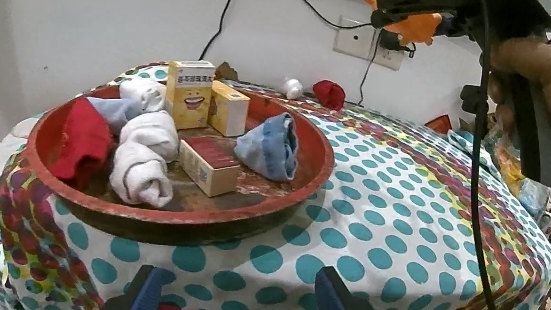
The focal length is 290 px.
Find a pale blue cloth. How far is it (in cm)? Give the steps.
Position in the image: (269, 147)
Edges: (235, 147), (297, 147)
Size in pixels = 297 - 235 = 62 px
Actual size ≈ 6.4 cm
Depth = focal length × actual size / size in pixels = 290 × 6.4 / 62 = 29.9 cm
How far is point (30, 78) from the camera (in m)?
0.65
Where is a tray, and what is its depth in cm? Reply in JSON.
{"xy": [193, 218], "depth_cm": 17.5}
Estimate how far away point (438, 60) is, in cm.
53.7
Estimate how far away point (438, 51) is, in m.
0.52
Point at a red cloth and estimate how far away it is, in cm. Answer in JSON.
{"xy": [329, 92], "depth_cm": 53.6}
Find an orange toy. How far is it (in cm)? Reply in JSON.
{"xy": [418, 28], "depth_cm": 19.9}
